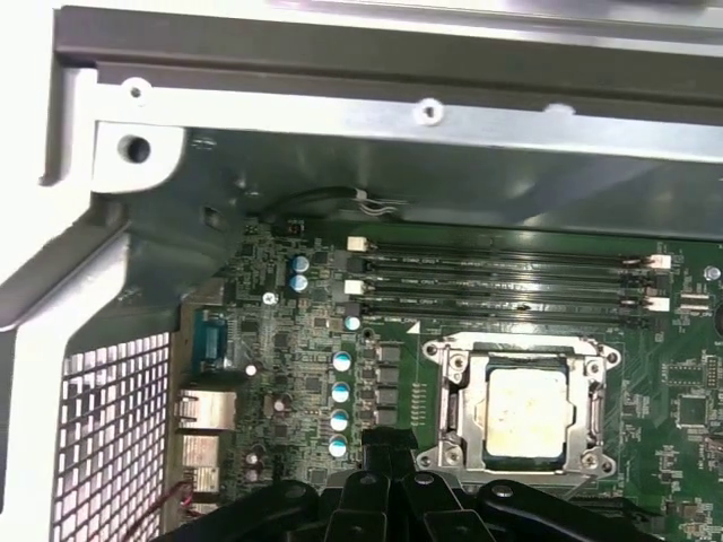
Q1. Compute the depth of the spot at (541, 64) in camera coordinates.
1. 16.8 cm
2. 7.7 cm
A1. 2.

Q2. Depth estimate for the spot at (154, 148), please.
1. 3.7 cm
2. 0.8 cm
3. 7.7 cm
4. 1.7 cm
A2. 3.

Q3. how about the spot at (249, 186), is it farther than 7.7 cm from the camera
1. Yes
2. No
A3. 1.

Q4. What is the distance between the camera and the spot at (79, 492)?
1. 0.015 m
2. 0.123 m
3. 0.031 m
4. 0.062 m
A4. 2.

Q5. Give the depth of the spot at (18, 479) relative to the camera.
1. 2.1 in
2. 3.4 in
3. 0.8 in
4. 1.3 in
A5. 2.

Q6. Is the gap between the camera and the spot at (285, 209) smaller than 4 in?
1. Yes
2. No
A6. 2.

